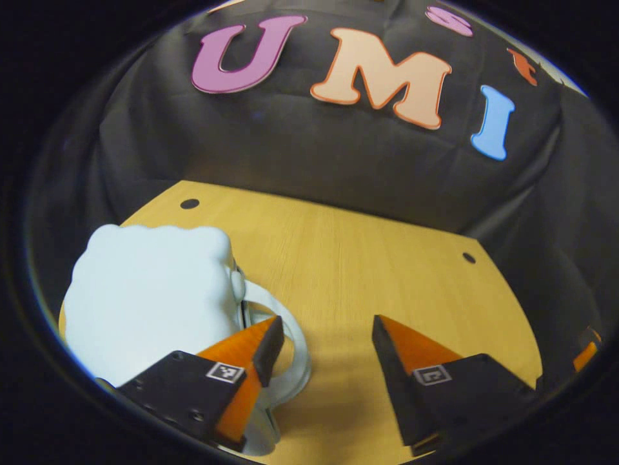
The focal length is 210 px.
Along the camera's viewing axis, the wooden bench at 358,270 is 0.40 metres out.
The distance of the wooden bench at 358,270 from the surface at 463,285 is about 0.29 metres.
The surface at 257,272 has a depth from the camera of 0.36 metres.
From where the picture was taken, the surface at 331,267 is about 0.40 metres away.
